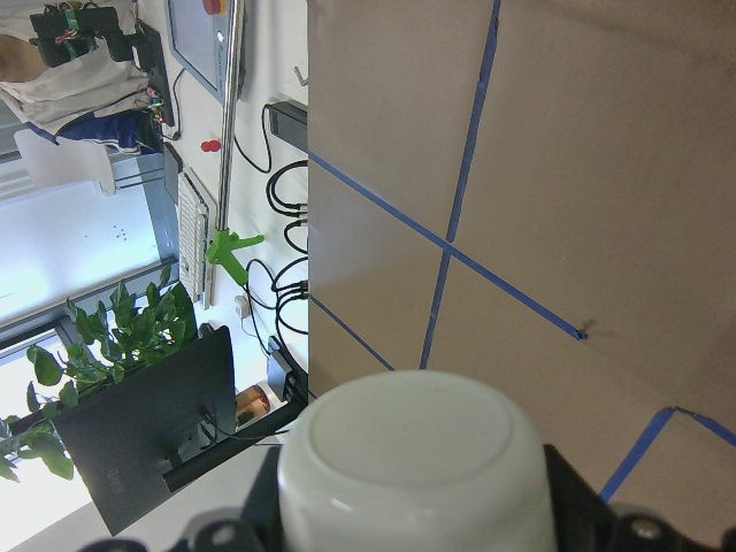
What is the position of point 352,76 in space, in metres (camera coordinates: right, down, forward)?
(-0.019, -0.206, 0.552)

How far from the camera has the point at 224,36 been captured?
0.790 m

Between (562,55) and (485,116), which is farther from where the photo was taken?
(485,116)

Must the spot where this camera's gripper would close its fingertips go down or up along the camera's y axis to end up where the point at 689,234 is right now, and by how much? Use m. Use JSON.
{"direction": "up", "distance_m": 0.086}

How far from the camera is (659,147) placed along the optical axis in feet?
1.153

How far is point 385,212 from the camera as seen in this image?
60.0 centimetres

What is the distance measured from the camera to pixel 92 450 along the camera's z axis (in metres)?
0.924

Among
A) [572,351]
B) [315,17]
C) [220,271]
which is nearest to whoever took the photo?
[572,351]

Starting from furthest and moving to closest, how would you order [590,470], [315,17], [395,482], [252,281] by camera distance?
[252,281], [315,17], [590,470], [395,482]

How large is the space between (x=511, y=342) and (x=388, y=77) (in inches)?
11.20

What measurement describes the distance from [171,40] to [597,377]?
0.892m

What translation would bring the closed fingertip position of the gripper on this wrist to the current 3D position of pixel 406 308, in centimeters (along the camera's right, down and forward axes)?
(3.2, -1.8, 48.3)

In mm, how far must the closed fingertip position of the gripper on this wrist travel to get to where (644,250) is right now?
304

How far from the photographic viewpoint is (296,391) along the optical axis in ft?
3.825

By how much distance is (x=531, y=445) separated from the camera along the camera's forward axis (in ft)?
0.390

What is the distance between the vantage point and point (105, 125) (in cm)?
145.4

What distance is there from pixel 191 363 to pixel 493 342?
2.049ft

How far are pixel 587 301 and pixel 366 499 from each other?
0.381 meters

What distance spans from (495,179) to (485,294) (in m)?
0.122

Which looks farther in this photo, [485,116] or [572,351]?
[572,351]

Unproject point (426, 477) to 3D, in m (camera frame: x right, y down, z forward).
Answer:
(0.011, 0.041, 0.110)

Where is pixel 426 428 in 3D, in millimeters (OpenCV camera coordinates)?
(13, 35, 123)

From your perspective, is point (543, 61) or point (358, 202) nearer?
point (543, 61)

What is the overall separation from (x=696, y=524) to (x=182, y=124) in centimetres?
107.9

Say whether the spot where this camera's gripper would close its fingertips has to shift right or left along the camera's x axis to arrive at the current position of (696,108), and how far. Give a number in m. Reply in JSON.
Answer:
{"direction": "right", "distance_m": 0.188}

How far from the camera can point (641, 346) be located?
421 millimetres

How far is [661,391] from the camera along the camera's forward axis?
0.424 m
